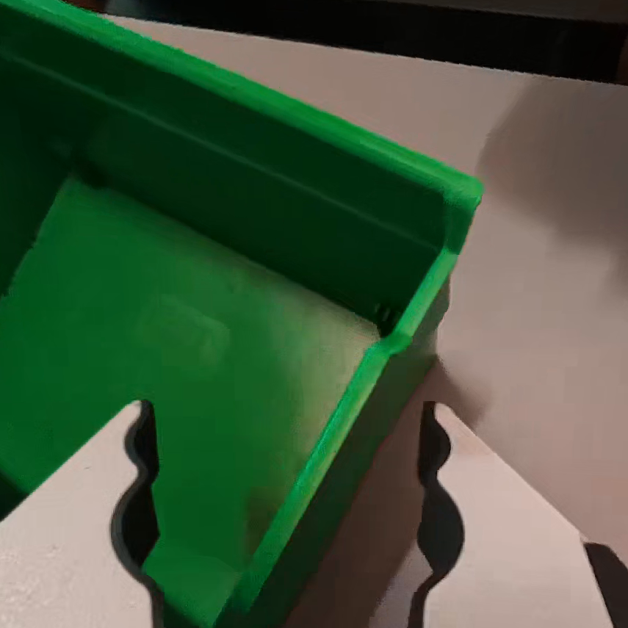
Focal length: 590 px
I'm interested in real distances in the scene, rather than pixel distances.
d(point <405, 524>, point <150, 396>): 11 cm
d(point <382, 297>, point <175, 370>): 9 cm
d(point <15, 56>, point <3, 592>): 18 cm
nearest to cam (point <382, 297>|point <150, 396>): Point <382, 297>
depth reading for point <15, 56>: 20 cm
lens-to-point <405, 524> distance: 20 cm
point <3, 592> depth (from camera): 7 cm
